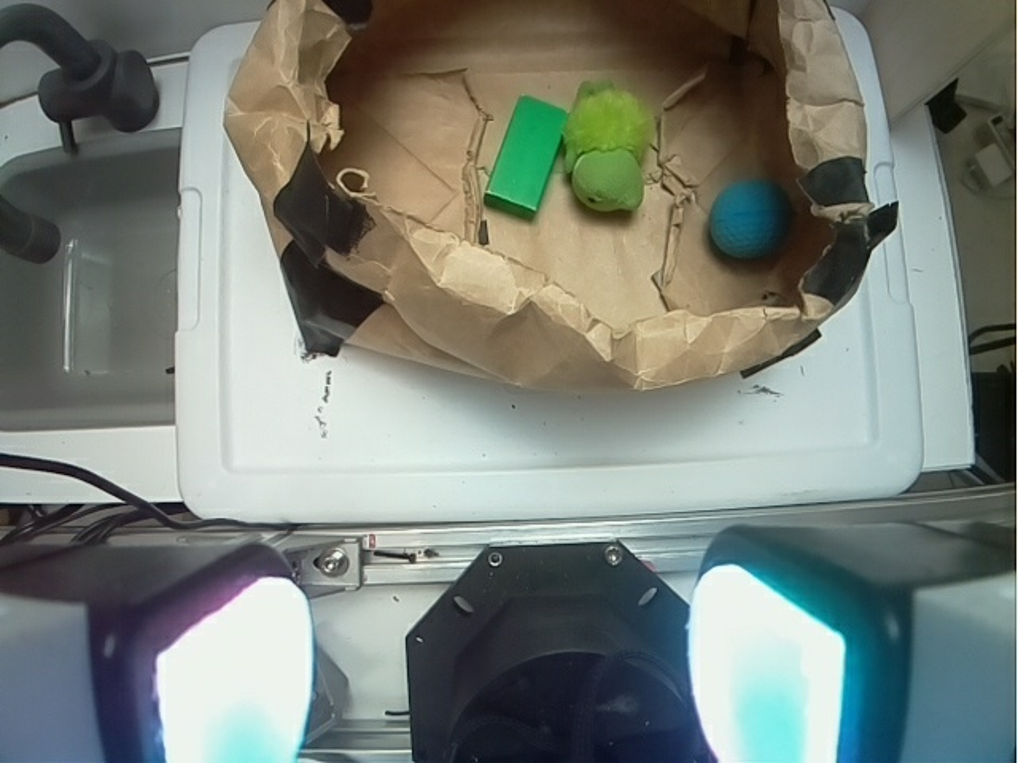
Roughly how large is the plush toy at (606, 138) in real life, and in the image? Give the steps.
Actual size: about 6.3 cm
Opposite edges: (596, 208), (615, 86)
Size in pixels = sqrt((615 - 596)^2 + (208 - 86)^2) = 123 px
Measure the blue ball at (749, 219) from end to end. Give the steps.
Actual size: about 3.8 cm
Opposite edges: (710, 219), (789, 219)
Size in pixels = 789 - 710 = 79 px
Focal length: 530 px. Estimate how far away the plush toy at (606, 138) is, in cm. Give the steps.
Depth = focal length * actual size / size in pixels = 530 * 6.3 / 123 = 27.1 cm
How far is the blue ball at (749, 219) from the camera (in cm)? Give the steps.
Depth = focal length * actual size / size in pixels = 530 * 3.8 / 79 = 25.5 cm
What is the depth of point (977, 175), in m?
0.291
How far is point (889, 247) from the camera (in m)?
0.288
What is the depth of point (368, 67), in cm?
29.6
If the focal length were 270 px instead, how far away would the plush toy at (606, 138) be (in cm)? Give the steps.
Depth = focal length * actual size / size in pixels = 270 * 6.3 / 123 = 13.8 cm
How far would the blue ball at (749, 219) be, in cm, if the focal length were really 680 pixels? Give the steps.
Depth = focal length * actual size / size in pixels = 680 * 3.8 / 79 = 32.7 cm
